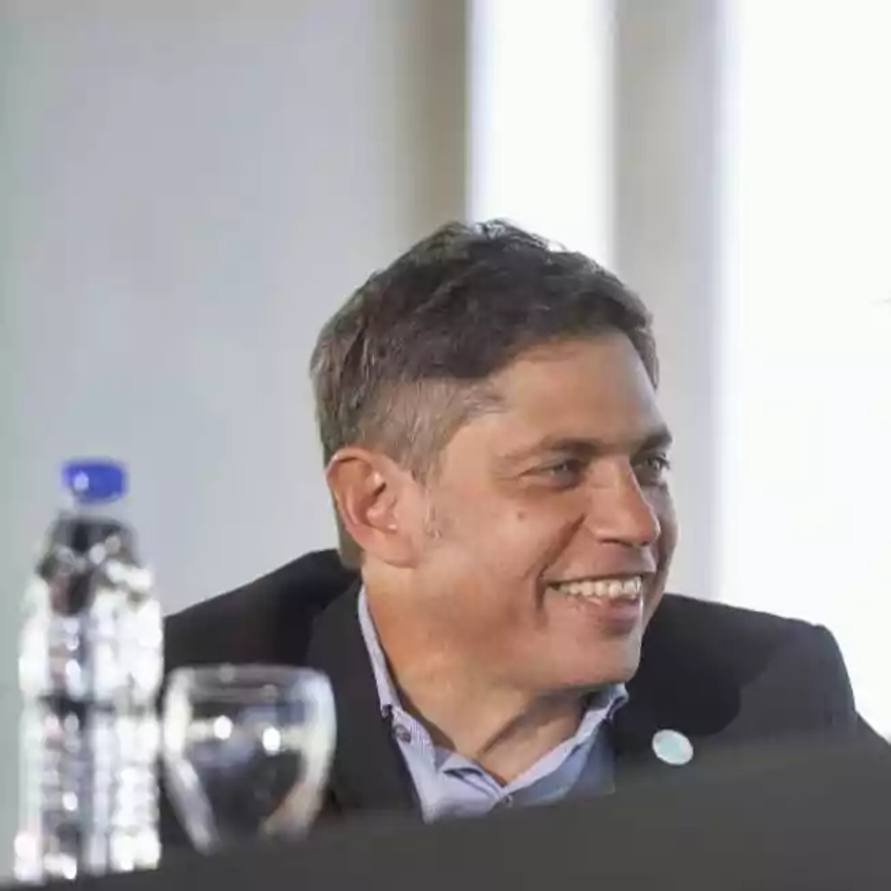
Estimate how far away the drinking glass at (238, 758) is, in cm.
354.9
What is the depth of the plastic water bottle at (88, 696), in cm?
380.9
